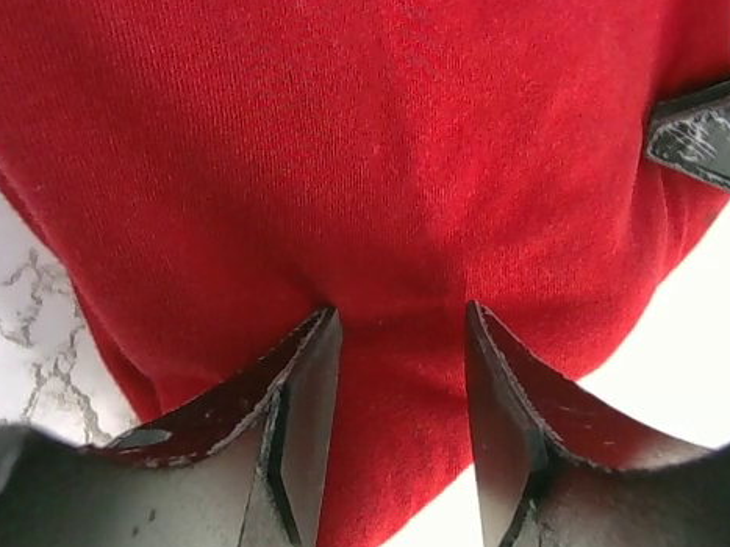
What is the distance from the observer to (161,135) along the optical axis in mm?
106

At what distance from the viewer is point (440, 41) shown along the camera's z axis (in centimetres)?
13.0

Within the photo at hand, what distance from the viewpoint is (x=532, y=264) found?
16.6 centimetres

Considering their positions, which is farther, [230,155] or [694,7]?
[694,7]

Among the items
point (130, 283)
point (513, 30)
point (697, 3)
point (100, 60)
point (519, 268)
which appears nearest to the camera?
point (100, 60)

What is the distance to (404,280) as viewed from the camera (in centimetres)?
15.0

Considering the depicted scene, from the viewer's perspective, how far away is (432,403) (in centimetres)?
15.9

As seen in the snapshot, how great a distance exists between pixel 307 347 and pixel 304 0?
6.2 cm

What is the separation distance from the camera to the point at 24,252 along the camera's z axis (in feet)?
0.385

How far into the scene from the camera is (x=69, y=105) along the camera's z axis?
0.330ft

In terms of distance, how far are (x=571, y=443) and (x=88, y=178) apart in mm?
89

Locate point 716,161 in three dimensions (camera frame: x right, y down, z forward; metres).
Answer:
(0.115, -0.036, 0.190)

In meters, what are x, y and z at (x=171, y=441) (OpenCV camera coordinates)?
(-0.023, 0.020, 0.075)

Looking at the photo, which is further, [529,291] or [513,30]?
[529,291]

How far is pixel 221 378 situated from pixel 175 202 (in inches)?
1.55

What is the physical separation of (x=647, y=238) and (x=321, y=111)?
13.5cm

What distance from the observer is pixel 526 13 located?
0.143 metres

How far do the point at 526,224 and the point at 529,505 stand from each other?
0.103 metres

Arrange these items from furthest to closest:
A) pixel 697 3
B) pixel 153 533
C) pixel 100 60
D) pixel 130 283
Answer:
pixel 697 3, pixel 130 283, pixel 100 60, pixel 153 533

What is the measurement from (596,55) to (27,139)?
0.461 feet

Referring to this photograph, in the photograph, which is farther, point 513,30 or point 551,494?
point 513,30

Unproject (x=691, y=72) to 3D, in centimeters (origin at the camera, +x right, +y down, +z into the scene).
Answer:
(11.4, -7.0, 20.3)

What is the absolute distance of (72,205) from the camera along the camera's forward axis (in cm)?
10.9
